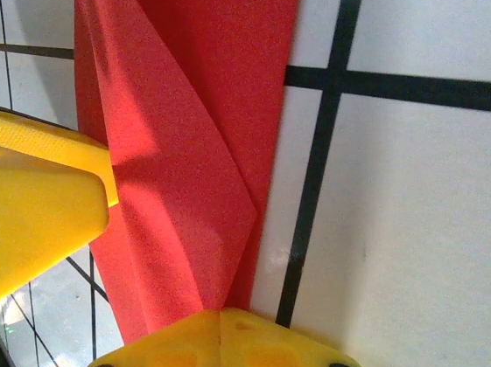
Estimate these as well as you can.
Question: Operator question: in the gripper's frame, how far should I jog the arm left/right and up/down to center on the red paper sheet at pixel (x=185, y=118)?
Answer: 9mm left / 51mm up

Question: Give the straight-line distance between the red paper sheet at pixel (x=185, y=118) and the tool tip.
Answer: Around 56mm

